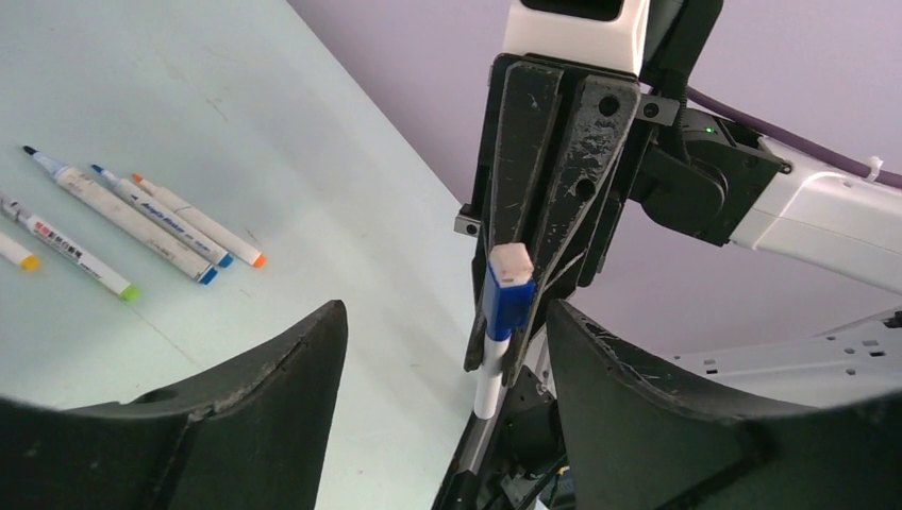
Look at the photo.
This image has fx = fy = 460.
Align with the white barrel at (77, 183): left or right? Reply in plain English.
That's left.

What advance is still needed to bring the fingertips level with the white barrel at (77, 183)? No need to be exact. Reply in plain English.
15 cm ahead.

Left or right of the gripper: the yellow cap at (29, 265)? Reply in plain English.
Hmm, left.

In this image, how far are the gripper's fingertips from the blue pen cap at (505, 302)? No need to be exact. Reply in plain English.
That's about 2 cm.

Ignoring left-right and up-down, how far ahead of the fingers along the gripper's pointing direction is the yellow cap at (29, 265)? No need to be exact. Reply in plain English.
Roughly 8 cm ahead of the tips.

